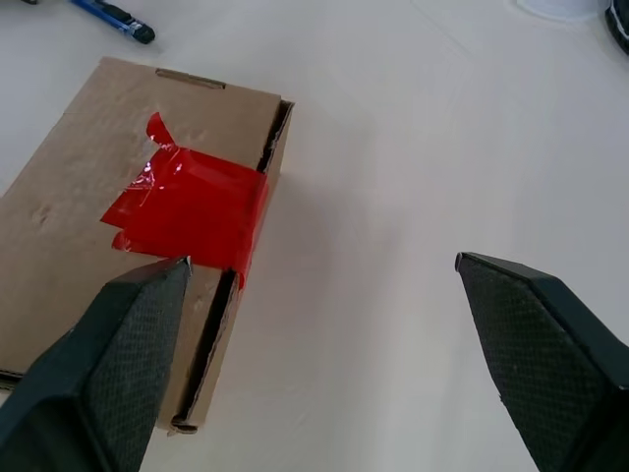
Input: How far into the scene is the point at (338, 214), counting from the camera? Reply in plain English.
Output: Relative to the camera, the point at (338, 214) sits at a depth of 0.225 m.
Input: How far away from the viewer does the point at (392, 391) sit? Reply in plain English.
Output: In this image, the depth of the point at (392, 391) is roughly 0.176 m.
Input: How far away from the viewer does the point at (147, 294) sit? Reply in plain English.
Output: The point at (147, 294) sits 0.074 m from the camera.
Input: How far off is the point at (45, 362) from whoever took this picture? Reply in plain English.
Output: In camera coordinates, the point at (45, 362) has a depth of 0.057 m.
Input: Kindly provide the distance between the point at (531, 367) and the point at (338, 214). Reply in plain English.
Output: The distance of the point at (531, 367) from the point at (338, 214) is about 0.160 m.
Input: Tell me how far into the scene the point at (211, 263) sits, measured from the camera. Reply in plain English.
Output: In this image, the depth of the point at (211, 263) is roughly 0.131 m.
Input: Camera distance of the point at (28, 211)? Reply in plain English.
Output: Seen from the camera, the point at (28, 211) lies at a depth of 0.134 m.
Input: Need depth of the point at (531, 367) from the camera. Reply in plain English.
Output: From where the picture was taken, the point at (531, 367) is about 0.070 m away.
